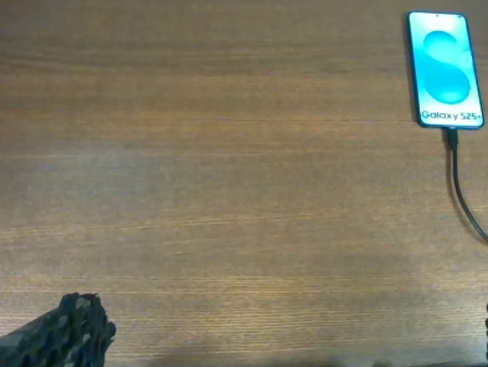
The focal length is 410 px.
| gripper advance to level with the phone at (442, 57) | 0.417 m. |
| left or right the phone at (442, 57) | Right. |
